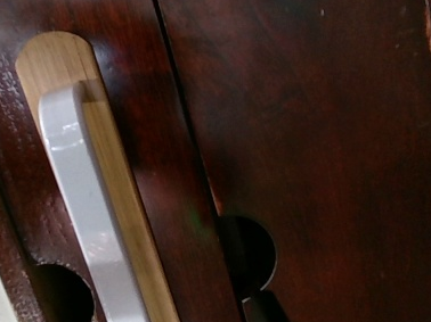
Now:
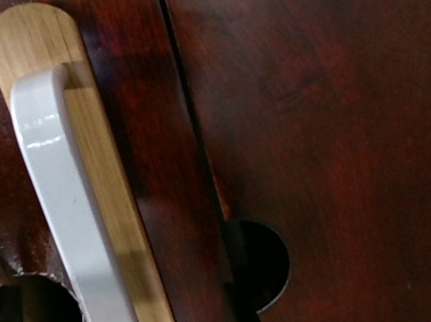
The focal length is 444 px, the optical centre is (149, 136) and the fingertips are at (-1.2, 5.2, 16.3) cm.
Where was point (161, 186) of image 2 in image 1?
[163, 184]
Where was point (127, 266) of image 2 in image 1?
[133, 255]
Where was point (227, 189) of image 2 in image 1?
[220, 188]
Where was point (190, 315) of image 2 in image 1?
[190, 302]
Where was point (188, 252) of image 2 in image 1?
[187, 243]
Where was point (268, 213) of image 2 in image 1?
[256, 209]
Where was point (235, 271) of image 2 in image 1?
[227, 261]
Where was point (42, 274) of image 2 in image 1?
[60, 264]
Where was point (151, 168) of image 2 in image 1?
[154, 170]
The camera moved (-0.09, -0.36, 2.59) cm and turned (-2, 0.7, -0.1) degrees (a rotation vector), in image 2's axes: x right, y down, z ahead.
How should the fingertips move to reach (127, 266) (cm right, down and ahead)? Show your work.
Match in image 1: (133, 255)
Lens distortion: small
Without the rotation = (133, 255) rotated by (2, -0.7, 0.1) degrees = (128, 239)
Parallax in y = 239 − 266 = -27 px
Pixels from centre = 239 − 136 = 103 px
Depth = (focal length × move down − pixels from centre × move ahead) ÷ parallax = (444 × (-0.36) − 103 × 2.59) ÷ (-27) = (-159.84 − 266.77) ÷ (-27) = -426.61 ÷ (-27) = 15.8 cm
Right of the camera = (x − centre x) × depth ÷ focal length = (127 − 149) × 15.8 ÷ 444 = -0.8 cm
Down from the camera = (y − centre y) × depth ÷ focal length = (266 − 136) × 15.8 ÷ 444 = 4.6 cm
From the fingertips = (right, down, depth) − fingertips = (-0.8, 4.6, 15.8) − (-1.2, 5.2, 16.3) = (0.4, -0.6, -0.5) cm
Would the fingertips close on that exact spot? yes
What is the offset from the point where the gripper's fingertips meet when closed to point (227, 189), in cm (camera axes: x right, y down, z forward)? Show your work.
Match in image 1: (220, 188)
Lens distortion: small
Without the rotation = (220, 188) rotated by (2, -0.7, 0.1) degrees = (214, 172)
Parallax in y = 172 − 189 = -17 px
Pixels from centre = 172 − 136 = 36 px
Depth = (focal length × move down − pixels from centre × move ahead) ÷ parallax = (444 × (-0.36) − 36 × 2.59) ÷ (-17) = (-159.84 − 93.24) ÷ (-17) = -253.08 ÷ (-17) = 14.9 cm
Right of the camera = (x − centre x) × depth ÷ focal length = (227 − 149) × 14.9 ÷ 444 = 2.6 cm
Down from the camera = (y − centre y) × depth ÷ focal length = (189 − 136) × 14.9 ÷ 444 = 1.8 cm
From the fingertips = (right, down, depth) − fingertips = (2.6, 1.8, 14.9) − (-1.2, 5.2, 16.3) = (3.8, -3.4, -1.4) cm
Would the fingertips close on that exact spot? no
